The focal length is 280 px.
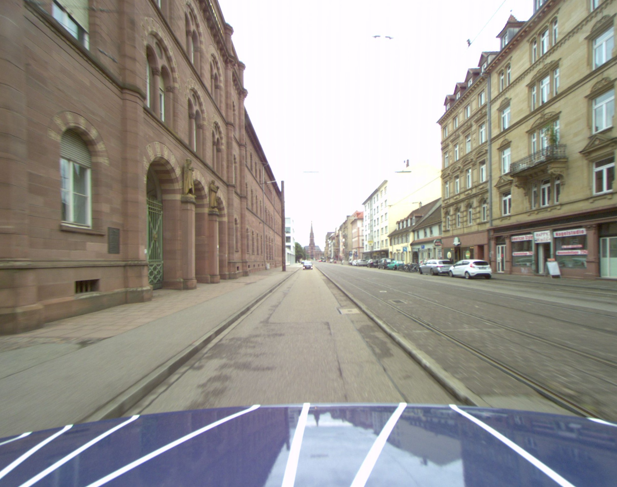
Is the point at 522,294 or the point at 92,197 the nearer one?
the point at 92,197

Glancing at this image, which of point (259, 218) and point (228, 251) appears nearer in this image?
point (228, 251)

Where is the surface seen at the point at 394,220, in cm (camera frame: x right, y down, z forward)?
(1787, -469, 5970)

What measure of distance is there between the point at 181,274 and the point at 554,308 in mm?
14434

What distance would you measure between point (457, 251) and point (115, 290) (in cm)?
3329

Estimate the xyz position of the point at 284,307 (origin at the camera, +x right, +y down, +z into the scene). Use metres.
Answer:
(-0.88, 2.32, 10.19)

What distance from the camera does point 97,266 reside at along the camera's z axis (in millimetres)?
8350

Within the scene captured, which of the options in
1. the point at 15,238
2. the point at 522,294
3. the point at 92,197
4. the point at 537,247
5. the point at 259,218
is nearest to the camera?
the point at 15,238

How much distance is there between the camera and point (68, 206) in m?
7.96

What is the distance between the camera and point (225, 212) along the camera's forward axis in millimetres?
21651

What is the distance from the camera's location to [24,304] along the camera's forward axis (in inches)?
225

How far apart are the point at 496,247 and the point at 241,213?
23.0 meters

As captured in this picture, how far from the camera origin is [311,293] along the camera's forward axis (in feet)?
44.7

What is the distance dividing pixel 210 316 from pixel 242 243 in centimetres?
1877

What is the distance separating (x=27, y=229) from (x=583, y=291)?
19504 mm

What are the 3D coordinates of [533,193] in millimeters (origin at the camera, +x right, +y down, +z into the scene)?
(16673, -3619, 21491)

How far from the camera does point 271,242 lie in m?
51.4

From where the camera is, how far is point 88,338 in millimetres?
5746

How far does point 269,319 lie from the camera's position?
798 cm

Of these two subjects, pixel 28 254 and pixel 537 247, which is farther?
pixel 537 247

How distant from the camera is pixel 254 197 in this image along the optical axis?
3660 centimetres

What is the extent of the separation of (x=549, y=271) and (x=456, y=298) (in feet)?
45.3

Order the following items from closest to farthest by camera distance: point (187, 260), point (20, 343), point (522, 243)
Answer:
1. point (20, 343)
2. point (187, 260)
3. point (522, 243)
